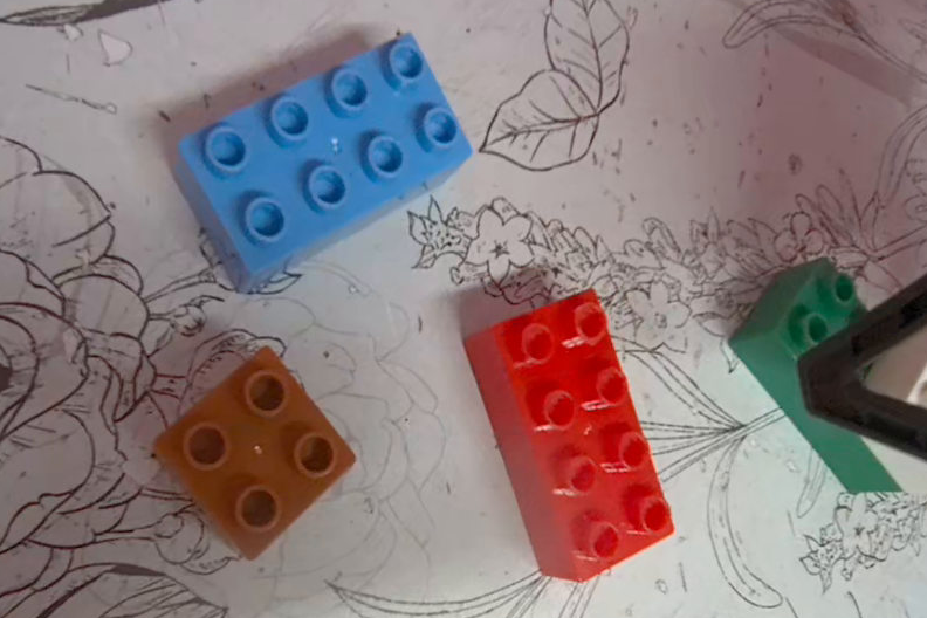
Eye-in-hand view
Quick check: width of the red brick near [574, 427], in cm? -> 3.7 centimetres.
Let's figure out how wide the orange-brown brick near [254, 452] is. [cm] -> 3.2 centimetres.
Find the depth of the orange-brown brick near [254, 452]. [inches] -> 6.7 inches.
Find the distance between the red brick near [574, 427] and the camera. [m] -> 0.199 metres.
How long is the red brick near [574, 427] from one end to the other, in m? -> 0.063 metres.
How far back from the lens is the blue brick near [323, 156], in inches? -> 7.1 inches.
